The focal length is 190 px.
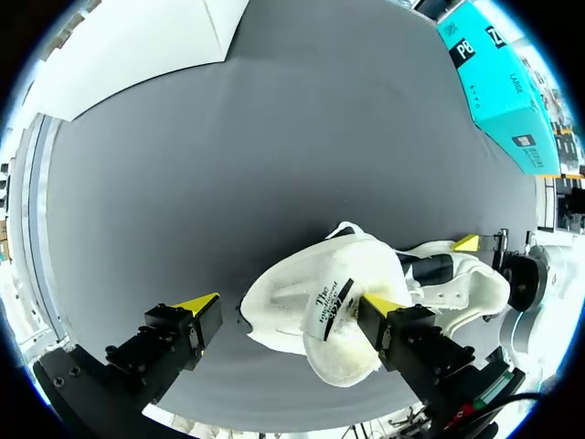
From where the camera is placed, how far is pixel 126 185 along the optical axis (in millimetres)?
169

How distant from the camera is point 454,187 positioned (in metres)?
0.193

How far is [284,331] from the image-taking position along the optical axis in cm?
13.3

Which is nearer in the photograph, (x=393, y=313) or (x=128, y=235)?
(x=393, y=313)

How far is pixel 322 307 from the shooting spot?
0.093 meters

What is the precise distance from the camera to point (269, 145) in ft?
0.577

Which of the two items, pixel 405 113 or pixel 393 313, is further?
pixel 405 113

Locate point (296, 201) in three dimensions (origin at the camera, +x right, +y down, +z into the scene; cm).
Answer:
(0.5, -2.2, 18.4)

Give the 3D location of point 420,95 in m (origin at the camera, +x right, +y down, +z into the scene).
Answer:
(0.176, -0.175, 0.175)

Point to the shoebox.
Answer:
(502,92)

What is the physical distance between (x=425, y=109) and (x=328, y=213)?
0.667 ft

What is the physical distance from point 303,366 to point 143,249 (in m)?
0.255

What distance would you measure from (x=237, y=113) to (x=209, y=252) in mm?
146

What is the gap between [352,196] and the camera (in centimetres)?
18.6

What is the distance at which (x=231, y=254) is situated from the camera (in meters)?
0.186

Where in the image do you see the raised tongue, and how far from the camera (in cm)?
(337,306), 9.3 cm

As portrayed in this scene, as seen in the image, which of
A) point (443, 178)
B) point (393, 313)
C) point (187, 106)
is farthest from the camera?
point (443, 178)

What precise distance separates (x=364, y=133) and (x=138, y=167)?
0.260m

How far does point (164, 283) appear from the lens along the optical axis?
7.32 inches
